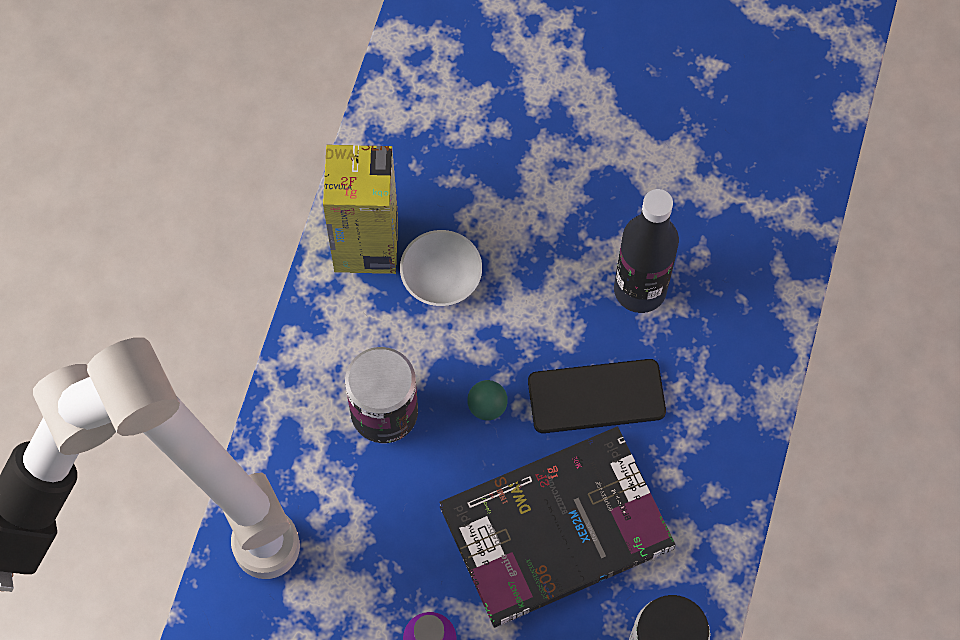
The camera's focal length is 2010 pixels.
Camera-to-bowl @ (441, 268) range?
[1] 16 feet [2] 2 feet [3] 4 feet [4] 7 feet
4
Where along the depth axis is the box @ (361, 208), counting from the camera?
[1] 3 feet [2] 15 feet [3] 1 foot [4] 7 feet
4
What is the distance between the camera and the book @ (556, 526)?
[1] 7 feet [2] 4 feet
1
